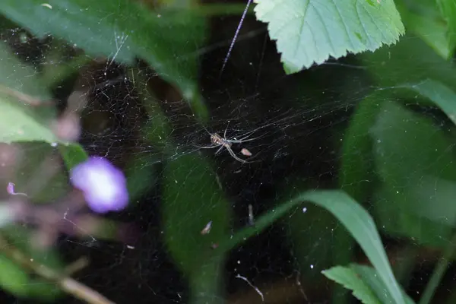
**Looking at the picture, what's the actual width of the purple flower? I need it in inches.**
0.7 inches

**Along whichever side is longest, how long is the spider? I need it in inches.**
0.7 inches

**How distant is the spider near (227,143) from the purple flower near (101,185)? I need it in inches.**
1.5 inches

